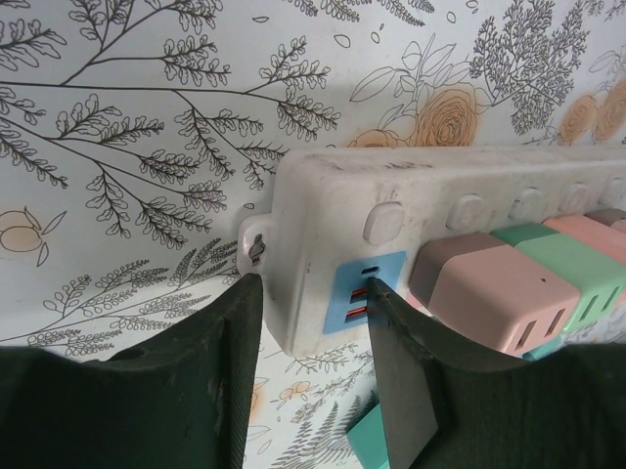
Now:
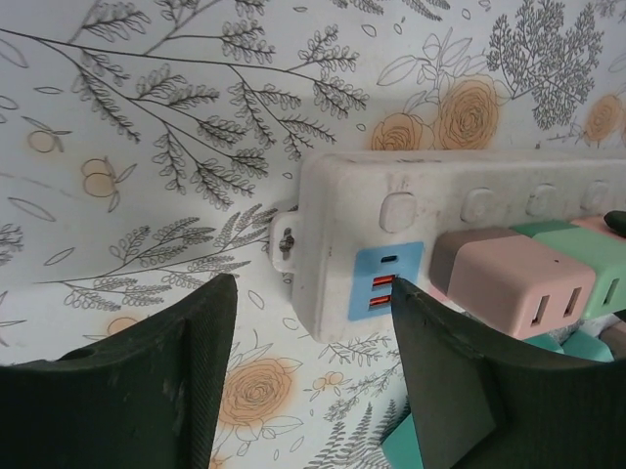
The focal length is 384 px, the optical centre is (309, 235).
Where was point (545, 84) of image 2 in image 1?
[526, 89]
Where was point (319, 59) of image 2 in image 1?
[284, 76]
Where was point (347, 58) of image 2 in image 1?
[317, 73]
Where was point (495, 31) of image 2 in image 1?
[480, 35]
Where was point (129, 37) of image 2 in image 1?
[39, 64]
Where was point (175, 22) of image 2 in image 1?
[100, 43]
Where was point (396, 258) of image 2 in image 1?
moved
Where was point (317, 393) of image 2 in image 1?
[284, 402]
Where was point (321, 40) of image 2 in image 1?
[286, 55]
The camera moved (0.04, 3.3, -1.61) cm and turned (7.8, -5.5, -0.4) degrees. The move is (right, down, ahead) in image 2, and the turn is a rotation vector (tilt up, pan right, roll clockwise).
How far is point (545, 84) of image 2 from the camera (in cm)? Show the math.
Same point in image 1: (526, 89)
Lens distortion: small
Without the rotation = (526, 89) rotated by (-7.8, 5.5, 0.4) degrees = (568, 141)
Shift in y = 141 - 84 = 57 px
Pixels from centre = 141 - 235 = -94 px
Depth = (focal length * move down - pixels from centre * move ahead) / shift = (384 * 3.3 - (-94) * (-1.61)) / 57 = (1267.2 - 151.34) / 57 = 1115.86 / 57 = 19.6 cm
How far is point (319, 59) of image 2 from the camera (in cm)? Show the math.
Same point in image 1: (284, 76)
Lens distortion: small
Without the rotation = (284, 76) rotated by (-7.8, 5.5, 0.4) degrees = (322, 134)
Shift in y = 134 - 59 = 75 px
Pixels from centre = 134 - 235 = -101 px
Depth = (focal length * move down - pixels from centre * move ahead) / shift = (384 * 3.3 - (-101) * (-1.61)) / 75 = (1267.2 - 162.61) / 75 = 1104.59 / 75 = 14.7 cm
